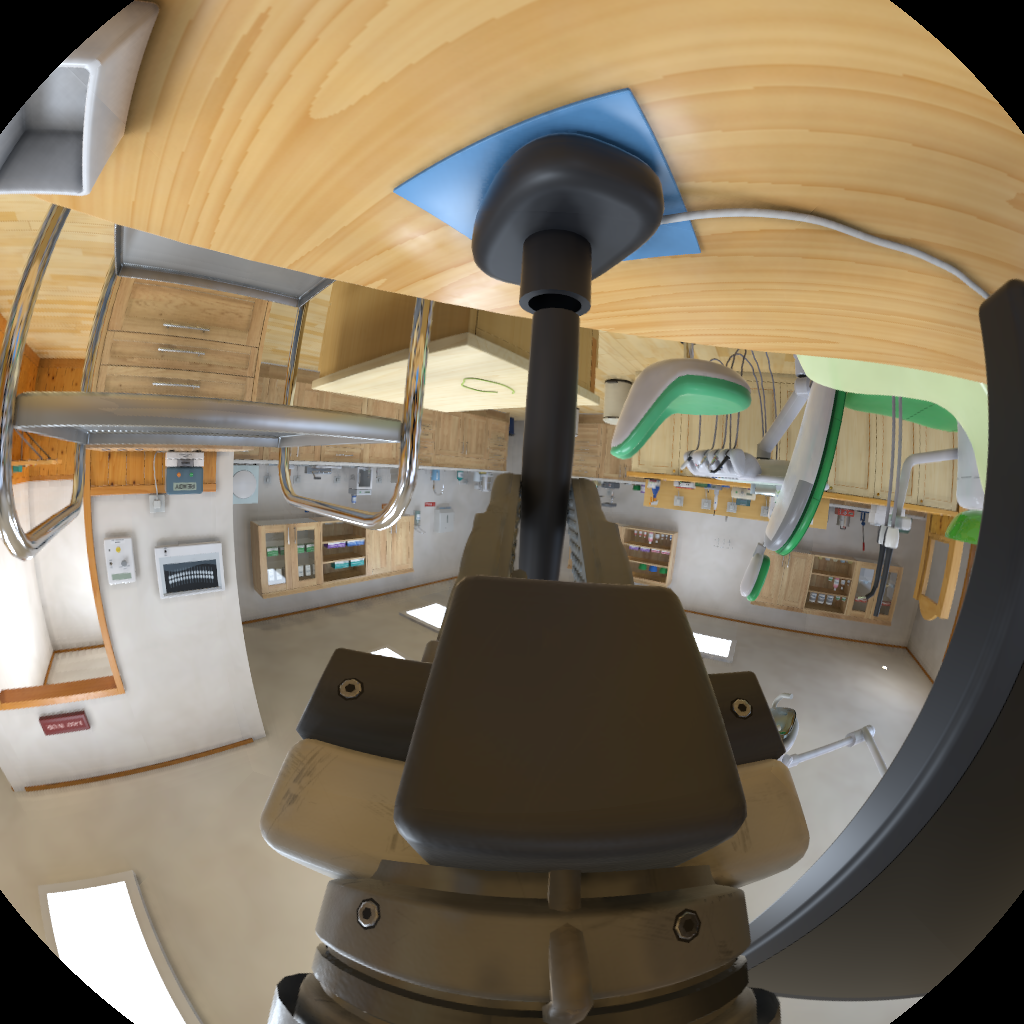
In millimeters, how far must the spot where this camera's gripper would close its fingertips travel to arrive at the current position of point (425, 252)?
175

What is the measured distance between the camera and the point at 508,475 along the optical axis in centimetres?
16.0

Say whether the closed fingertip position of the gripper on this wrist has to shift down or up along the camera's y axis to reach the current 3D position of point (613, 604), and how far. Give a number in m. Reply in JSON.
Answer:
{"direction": "down", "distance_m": 0.020}

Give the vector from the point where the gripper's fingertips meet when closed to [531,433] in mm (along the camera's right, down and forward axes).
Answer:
(-7, -23, -16)

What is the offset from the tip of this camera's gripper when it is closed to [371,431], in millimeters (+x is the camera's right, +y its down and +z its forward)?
(-154, -72, 192)

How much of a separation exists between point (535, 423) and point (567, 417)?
0.043 feet

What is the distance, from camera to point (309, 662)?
282.7 cm

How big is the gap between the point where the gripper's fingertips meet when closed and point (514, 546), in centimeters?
5.2

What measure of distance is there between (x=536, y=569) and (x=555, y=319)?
4.09 inches

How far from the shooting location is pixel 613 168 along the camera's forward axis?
9.7 cm

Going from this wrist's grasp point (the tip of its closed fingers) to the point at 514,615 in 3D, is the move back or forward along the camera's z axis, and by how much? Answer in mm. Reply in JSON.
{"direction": "back", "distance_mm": 124}

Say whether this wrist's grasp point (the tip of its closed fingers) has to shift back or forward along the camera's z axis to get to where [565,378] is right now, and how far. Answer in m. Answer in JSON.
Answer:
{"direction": "back", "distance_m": 0.021}

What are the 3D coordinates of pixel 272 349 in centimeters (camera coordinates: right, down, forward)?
(-187.6, -127.3, 241.2)

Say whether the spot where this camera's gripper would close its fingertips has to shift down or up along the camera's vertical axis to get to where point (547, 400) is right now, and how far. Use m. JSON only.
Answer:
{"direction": "up", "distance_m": 0.036}

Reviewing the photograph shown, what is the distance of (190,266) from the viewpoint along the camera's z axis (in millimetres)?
379

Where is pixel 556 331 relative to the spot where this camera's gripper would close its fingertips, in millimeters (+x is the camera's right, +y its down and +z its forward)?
(4, -65, -24)

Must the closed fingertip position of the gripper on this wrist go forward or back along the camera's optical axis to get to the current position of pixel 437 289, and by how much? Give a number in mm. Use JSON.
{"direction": "forward", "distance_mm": 90}

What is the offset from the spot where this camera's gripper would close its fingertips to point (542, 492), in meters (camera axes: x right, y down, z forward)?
(-0.002, 0.001, -0.016)

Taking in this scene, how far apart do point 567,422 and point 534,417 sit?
13 millimetres

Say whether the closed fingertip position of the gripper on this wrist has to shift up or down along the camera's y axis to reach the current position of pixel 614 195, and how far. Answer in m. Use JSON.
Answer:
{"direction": "up", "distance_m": 0.110}
